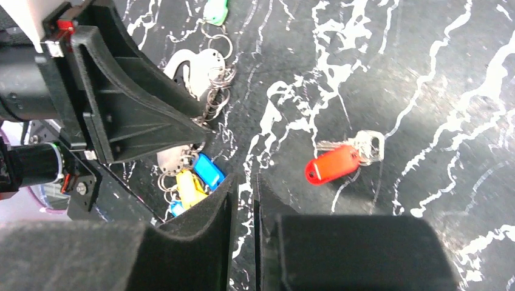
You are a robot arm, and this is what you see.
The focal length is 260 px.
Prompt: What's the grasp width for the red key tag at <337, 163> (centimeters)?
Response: 2.2 cm or so.

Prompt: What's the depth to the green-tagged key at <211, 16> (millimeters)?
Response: About 263 mm from the camera.

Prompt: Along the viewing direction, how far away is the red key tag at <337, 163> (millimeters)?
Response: That's 211 mm.

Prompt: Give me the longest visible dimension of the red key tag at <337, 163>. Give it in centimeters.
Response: Estimated 4.7 cm.

